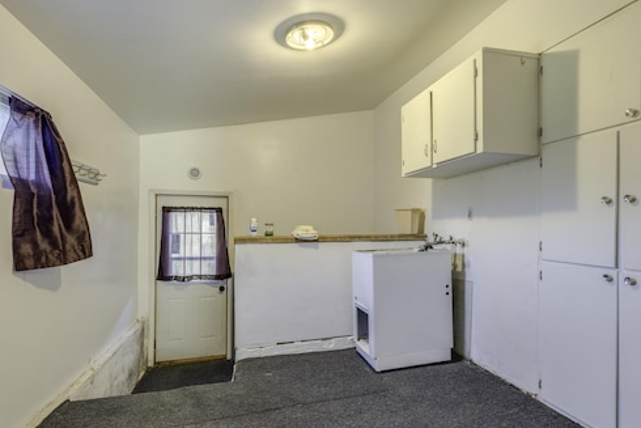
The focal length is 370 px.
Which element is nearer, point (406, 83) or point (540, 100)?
point (540, 100)

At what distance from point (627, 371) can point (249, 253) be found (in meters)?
2.84

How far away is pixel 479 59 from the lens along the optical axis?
224 centimetres

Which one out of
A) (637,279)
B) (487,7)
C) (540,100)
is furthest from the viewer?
(487,7)

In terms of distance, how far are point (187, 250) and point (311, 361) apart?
2.47 m

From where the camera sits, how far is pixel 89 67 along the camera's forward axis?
2.89 metres

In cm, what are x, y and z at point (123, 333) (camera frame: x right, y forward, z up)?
(-205, 400, -127)

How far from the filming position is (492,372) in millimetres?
2699

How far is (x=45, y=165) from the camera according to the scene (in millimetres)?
2340

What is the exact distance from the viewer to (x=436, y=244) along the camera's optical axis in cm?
340

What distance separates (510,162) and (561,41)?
78cm

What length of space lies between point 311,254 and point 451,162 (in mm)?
1560

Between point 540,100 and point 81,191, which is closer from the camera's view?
point 540,100

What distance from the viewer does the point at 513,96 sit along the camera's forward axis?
2.26 metres

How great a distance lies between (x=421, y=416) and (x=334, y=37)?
268 cm

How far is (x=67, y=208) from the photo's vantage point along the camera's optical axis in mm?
2528

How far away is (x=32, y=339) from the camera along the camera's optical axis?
2.26m

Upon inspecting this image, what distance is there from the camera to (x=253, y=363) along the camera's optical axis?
3.20 metres

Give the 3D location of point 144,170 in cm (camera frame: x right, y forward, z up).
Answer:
(-214, 480, 51)

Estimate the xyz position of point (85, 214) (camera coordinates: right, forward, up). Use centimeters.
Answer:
(-172, 290, -1)

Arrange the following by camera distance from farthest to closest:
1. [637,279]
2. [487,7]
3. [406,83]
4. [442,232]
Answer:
[406,83] → [442,232] → [487,7] → [637,279]

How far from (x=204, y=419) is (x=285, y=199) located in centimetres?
312

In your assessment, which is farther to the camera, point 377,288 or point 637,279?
point 377,288
